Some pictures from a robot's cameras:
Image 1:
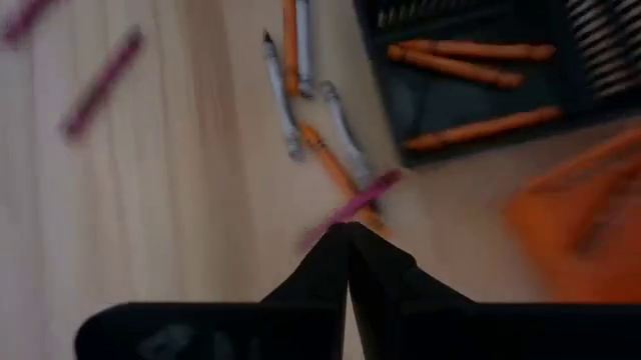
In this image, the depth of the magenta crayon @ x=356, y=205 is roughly 20.4 cm.
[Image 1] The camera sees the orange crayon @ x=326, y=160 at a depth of 20.6 cm.
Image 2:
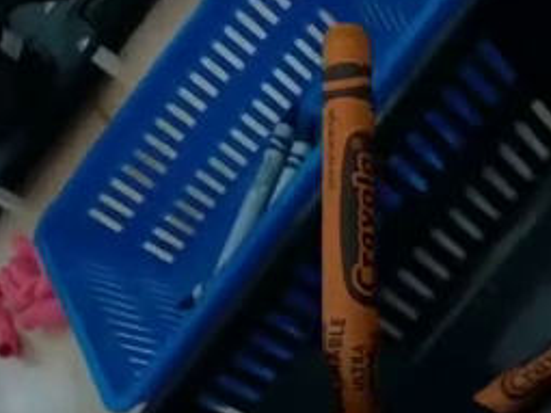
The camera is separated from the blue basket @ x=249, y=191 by 26.4 cm.
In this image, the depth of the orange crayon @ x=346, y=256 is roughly 10.1 cm.
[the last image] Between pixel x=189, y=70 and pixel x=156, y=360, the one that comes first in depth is pixel x=156, y=360.
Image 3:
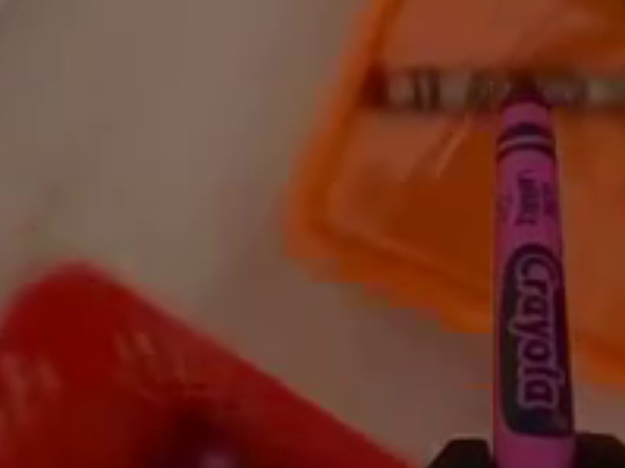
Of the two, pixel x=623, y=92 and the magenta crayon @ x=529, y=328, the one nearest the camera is the magenta crayon @ x=529, y=328.
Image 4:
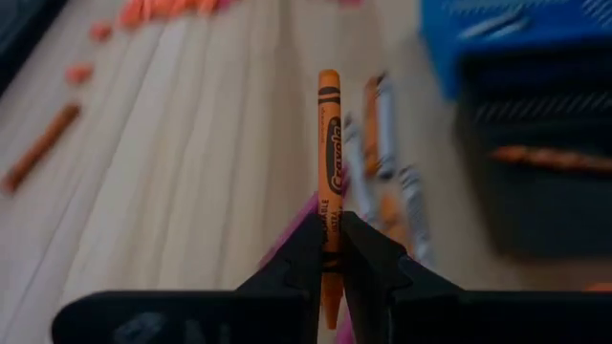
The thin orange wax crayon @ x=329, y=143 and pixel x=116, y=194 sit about 17.4 cm from each other.
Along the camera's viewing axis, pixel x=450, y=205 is 17.9 cm out.
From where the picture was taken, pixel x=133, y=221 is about 19.6 cm away.
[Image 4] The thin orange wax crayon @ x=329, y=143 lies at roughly 10.3 cm from the camera.
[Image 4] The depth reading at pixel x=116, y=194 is 20.8 cm.
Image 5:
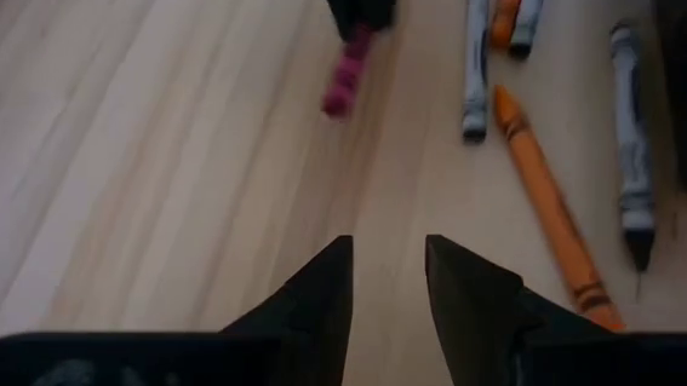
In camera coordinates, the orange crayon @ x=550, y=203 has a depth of 12.5 cm.
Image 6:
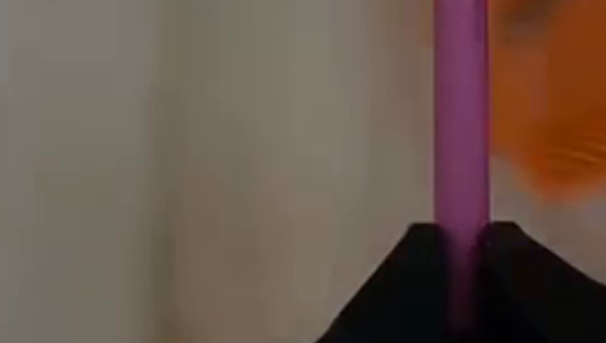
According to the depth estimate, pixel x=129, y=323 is 23.2 cm from the camera.
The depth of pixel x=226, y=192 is 23.4 cm.
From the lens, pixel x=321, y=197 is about 23.7 cm away.
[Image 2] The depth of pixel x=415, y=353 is 18.8 cm.
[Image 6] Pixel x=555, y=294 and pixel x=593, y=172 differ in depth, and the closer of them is pixel x=555, y=294.
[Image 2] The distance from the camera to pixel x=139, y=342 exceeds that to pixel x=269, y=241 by 4.0 cm.
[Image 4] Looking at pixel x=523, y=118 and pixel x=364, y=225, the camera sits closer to pixel x=364, y=225.
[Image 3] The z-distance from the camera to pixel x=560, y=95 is 23.0 cm.
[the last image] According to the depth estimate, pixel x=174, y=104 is 23.2 cm from the camera.
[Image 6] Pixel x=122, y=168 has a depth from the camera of 23.1 cm.
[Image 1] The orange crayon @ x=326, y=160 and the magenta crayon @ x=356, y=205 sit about 3.4 cm from each other.
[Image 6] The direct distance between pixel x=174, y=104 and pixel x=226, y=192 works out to 3.1 cm.
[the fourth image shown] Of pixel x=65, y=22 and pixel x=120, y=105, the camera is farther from pixel x=65, y=22.
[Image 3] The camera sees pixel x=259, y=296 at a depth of 21.9 cm.
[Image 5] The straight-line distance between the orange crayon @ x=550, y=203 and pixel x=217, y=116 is 14.0 cm.
